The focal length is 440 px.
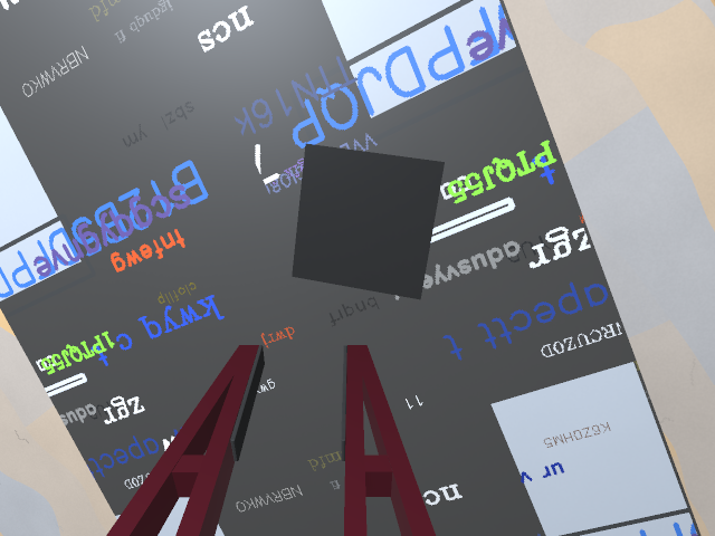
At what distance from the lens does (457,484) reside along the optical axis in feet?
0.415

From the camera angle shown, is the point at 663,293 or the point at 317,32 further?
the point at 663,293

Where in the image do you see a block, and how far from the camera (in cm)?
(365, 219), 8.8 cm

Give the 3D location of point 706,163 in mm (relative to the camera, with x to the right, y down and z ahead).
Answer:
(95, -29, 121)

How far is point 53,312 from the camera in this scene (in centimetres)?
13.9

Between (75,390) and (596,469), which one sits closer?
(596,469)

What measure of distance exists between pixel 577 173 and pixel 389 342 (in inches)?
2.85

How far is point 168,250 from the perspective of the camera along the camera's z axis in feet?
0.419

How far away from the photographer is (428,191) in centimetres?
8.5

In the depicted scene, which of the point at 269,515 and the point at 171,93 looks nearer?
the point at 171,93

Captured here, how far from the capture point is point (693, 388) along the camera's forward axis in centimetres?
13.3

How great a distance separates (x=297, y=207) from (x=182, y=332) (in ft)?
0.173

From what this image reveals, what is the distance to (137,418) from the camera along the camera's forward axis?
14.2cm

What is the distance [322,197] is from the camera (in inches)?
3.48

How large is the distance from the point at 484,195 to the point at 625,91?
53 mm

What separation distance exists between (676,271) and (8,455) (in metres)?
0.261

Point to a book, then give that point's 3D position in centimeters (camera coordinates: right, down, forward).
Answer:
(202, 249), at (-4.4, -0.5, 12.6)

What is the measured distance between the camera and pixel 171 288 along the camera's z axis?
13.0 cm

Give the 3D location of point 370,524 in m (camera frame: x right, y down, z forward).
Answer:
(0.004, 0.078, 0.134)
